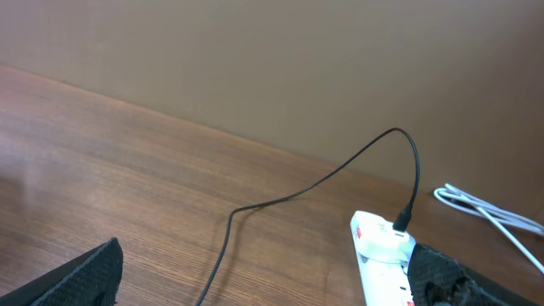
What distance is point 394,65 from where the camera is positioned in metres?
0.54

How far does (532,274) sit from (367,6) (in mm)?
497

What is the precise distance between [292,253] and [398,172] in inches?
14.09

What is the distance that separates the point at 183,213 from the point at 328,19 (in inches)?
16.04

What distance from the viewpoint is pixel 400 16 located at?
506 millimetres

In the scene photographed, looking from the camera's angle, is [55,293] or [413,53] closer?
[55,293]

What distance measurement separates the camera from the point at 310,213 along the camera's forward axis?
452 mm

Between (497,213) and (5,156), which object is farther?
(497,213)

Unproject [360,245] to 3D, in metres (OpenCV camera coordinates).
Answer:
(0.106, 0.111, 0.358)

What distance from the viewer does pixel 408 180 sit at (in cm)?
62.7

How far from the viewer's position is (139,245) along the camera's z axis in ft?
1.04

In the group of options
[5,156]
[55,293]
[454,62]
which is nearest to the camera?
[55,293]

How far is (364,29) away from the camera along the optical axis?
0.52 m

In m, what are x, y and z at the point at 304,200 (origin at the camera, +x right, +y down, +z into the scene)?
(0.051, 0.076, 0.482)

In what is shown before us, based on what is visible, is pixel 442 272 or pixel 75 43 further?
pixel 75 43

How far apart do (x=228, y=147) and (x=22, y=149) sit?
0.32 metres

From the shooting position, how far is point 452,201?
0.60m

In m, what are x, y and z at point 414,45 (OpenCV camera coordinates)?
(0.250, -0.189, 0.521)

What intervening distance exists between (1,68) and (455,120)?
3.127ft

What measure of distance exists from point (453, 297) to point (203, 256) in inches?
11.44

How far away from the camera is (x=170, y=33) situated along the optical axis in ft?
1.89

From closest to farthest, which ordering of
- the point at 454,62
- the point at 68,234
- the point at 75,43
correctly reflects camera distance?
the point at 68,234 < the point at 454,62 < the point at 75,43

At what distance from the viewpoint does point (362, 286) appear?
350 millimetres
